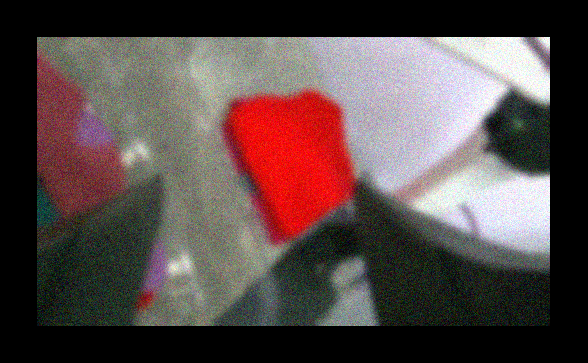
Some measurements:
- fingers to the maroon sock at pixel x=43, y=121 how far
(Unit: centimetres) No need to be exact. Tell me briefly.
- Right now, the maroon sock at pixel x=43, y=121 is 22 cm from the gripper tips.
